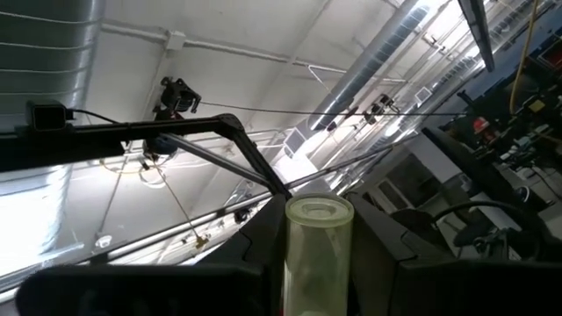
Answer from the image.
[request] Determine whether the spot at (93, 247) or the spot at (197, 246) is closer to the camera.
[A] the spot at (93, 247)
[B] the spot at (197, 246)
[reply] [A] the spot at (93, 247)
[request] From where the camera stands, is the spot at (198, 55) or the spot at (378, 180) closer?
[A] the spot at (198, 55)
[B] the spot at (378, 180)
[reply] [A] the spot at (198, 55)
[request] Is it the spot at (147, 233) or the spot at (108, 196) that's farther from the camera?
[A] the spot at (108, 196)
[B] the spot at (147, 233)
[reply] [B] the spot at (147, 233)
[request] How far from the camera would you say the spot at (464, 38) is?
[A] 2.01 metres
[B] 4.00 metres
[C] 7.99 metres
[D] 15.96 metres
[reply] [B] 4.00 metres
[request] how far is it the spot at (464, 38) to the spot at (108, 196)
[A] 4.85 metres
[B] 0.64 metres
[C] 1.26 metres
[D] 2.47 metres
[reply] [A] 4.85 metres
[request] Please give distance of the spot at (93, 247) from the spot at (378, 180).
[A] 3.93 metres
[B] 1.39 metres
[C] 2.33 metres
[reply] [A] 3.93 metres
